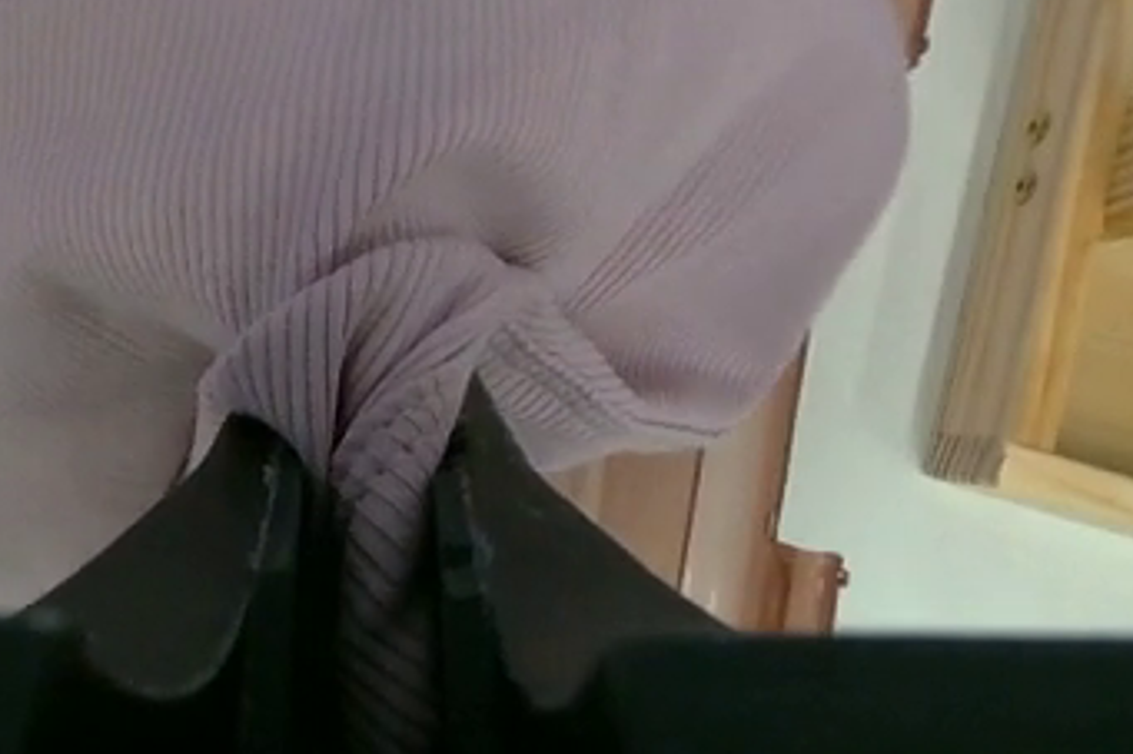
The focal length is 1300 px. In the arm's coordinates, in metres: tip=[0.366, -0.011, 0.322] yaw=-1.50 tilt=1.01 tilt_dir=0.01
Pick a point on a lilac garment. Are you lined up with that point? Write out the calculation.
Lilac garment: pixel (300, 121)
Spot straight below the gripper: (387, 385)
Error right in the picture ≈ -0.011 m
Error up in the picture ≈ 0.026 m
Picture right, in the arm's axes = (cos(yaw), sin(yaw)) = (cos(-1.50), sin(-1.50)) = (0.071, -0.997)
Picture up, in the arm's axes = (-sin(yaw), cos(yaw)) = (0.997, 0.071)
Move = error right · picture right + error up · picture up = -0.011 · (0.071, -0.997) + 0.026 · (0.997, 0.071) = (0.025, 0.013) m
Target = tip + move = (0.366, -0.011) + (0.025, 0.013) = (0.391, 0.002) m
Distance to move = √(0.025² + 0.013²) = 0.028 m
Lined up (within 0.02 m)? 0.028 ≥ 0.02, so no
